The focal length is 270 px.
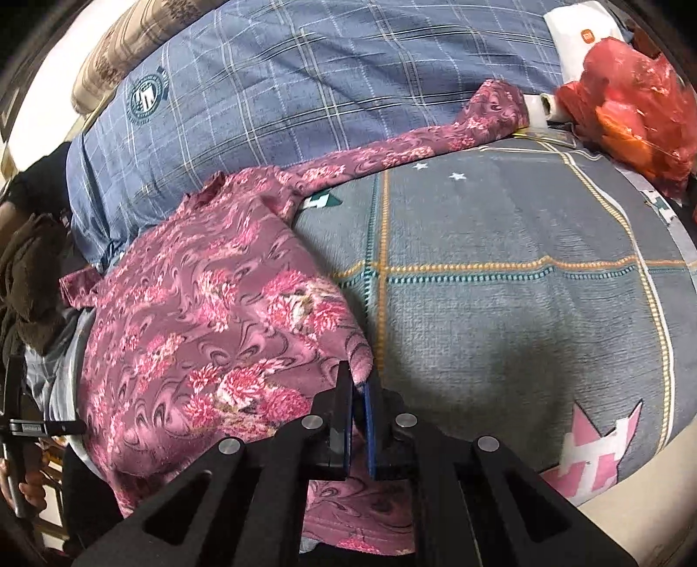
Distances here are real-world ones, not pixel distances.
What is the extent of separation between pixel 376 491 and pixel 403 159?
0.31 meters

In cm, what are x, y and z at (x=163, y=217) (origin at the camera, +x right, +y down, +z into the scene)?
(-45.0, -18.4, 50.2)

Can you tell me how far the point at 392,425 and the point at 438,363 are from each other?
7.3cm

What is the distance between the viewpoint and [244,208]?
303 millimetres

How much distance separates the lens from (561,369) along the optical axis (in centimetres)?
11.4

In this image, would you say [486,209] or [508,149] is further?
[508,149]

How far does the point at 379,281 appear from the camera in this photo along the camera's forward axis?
0.607 ft

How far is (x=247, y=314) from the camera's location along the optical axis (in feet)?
0.60

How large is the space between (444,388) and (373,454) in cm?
7.8

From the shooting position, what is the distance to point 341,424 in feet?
0.27

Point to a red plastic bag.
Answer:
[627,108]

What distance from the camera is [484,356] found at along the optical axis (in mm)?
137

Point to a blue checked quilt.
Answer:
[304,87]

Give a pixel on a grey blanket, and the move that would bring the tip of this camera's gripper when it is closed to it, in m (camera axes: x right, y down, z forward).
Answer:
[523, 313], offset (0.104, -0.025, 0.012)

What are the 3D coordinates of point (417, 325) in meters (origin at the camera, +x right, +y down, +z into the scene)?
(0.040, 0.018, 0.160)

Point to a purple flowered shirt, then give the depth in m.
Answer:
(209, 313), 0.202 m

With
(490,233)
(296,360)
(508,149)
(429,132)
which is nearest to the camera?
(296,360)

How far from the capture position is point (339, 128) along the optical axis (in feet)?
1.30

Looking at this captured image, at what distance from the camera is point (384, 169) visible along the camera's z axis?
28.2cm

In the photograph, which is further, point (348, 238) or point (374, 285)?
point (348, 238)

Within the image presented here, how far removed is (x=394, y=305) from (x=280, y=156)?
408 mm
